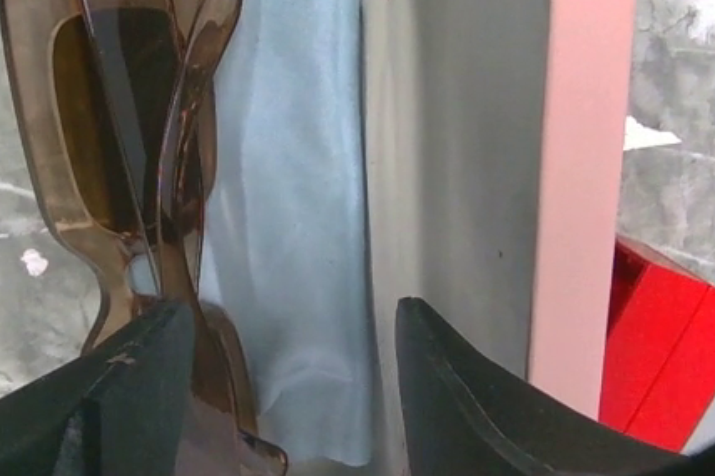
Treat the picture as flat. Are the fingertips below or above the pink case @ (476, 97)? Below.
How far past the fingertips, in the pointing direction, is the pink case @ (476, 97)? 1.1 inches.
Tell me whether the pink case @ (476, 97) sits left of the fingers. No.
